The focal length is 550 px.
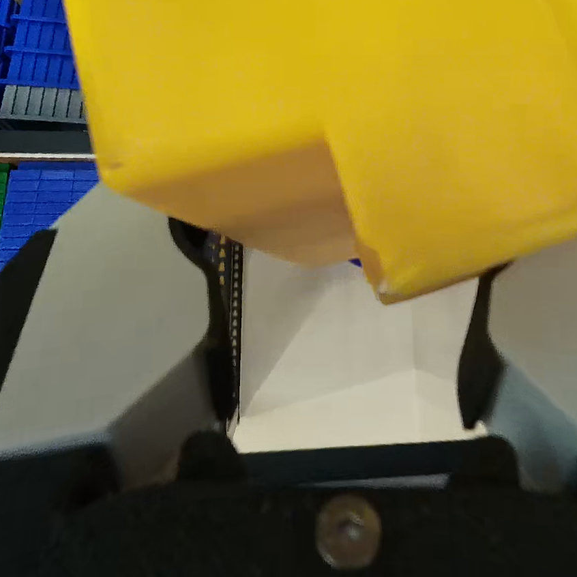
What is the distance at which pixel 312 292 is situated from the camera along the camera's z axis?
6.231ft

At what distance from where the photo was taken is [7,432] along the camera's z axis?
7.2 centimetres

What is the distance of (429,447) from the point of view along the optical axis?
1123 mm

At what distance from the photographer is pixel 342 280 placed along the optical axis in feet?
6.244

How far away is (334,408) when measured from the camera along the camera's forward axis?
1868mm

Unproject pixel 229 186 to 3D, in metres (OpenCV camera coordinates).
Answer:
(-0.007, -0.014, 0.071)

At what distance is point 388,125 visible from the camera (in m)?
0.059

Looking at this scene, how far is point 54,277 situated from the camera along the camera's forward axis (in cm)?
9.1

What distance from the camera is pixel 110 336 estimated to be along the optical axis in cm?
8.0

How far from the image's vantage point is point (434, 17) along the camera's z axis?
0.052 metres
